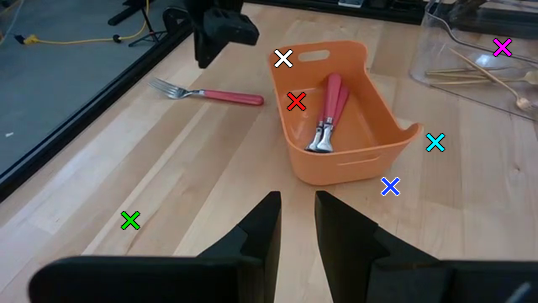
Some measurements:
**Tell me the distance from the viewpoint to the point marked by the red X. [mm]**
425mm

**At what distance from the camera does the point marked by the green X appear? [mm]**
314mm

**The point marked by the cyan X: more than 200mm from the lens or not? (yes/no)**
yes

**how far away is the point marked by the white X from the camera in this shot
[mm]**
377mm

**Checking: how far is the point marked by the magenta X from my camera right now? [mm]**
510mm

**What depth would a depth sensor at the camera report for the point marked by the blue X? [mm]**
329mm

